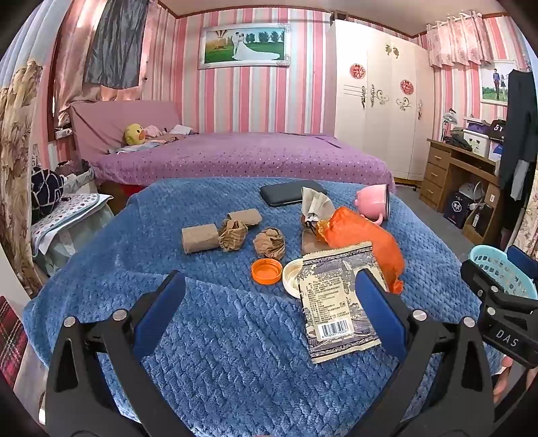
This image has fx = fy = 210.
farther item, the white wardrobe vs the orange cap - the white wardrobe
distance from camera to the blue blanket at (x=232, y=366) - 6 in
